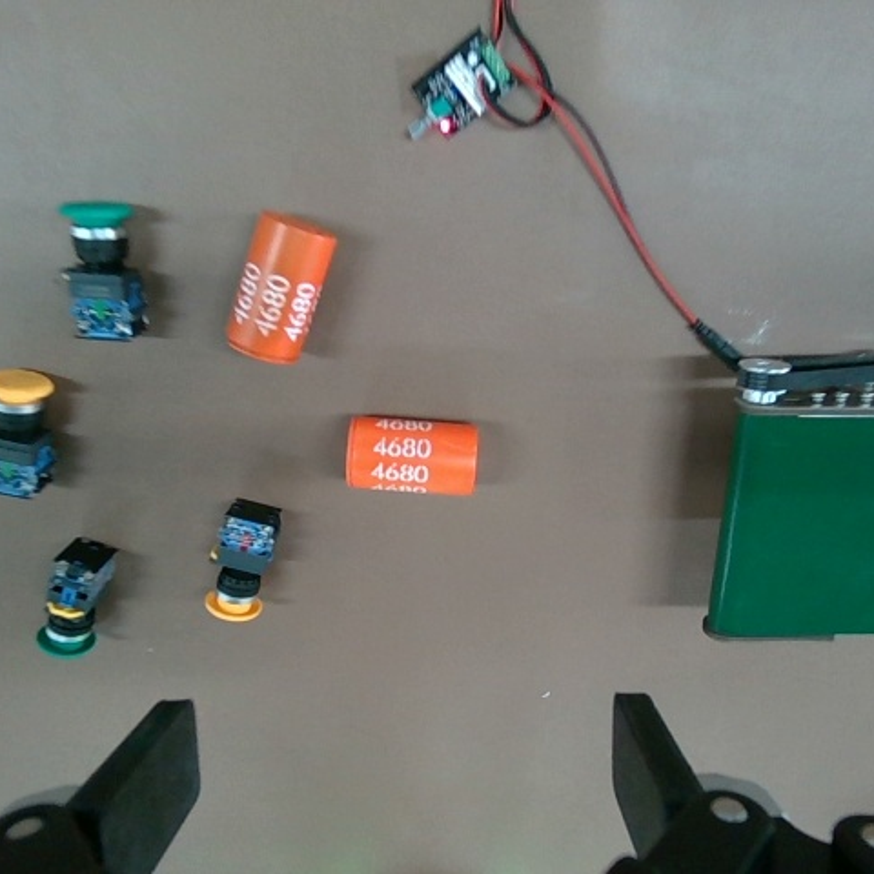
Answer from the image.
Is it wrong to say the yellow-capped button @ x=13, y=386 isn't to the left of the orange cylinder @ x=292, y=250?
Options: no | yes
yes
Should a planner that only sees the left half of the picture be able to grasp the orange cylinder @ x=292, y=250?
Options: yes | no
yes
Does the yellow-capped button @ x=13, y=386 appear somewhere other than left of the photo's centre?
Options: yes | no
no
